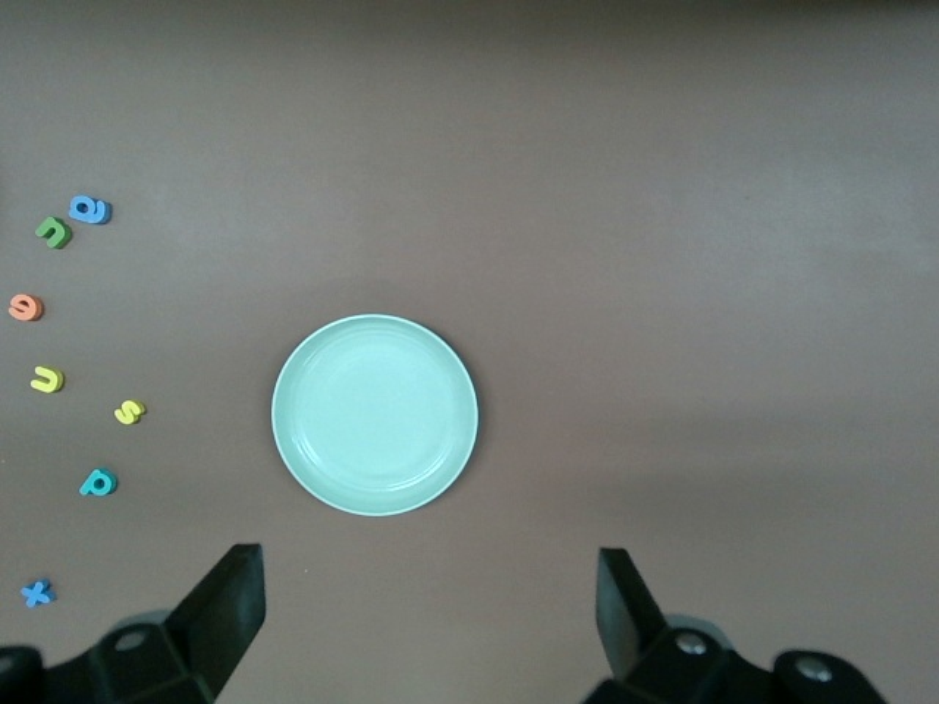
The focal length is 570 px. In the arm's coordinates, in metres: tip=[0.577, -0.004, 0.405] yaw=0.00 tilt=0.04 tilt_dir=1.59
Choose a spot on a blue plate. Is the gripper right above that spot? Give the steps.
Blue plate: at (373, 411)
Going straight down, the gripper lands at: (458, 384)
Gap right in the image: about -0.086 m
Gap up in the image: about -0.027 m
Image right, in the arm's axes = (cos(yaw), sin(yaw)) = (cos(0.00), sin(0.00)) = (1.000, 0.000)
Image up, in the arm's axes = (-sin(yaw), cos(yaw)) = (0.000, 1.000)
Move = gap right * image right + gap up * image up = -0.086 * (1.000, 0.000) + (-0.027) * (0.000, 1.000) = (-0.086, -0.027) m
Goal = tip + move = (0.577, -0.004) + (-0.086, -0.027) = (0.491, -0.031) m
Distance to move = sqrt((-0.086)^2 + (-0.027)^2) = 0.090 m
Lined up (within 0.02 m)? 0.090 >= 0.02, so no
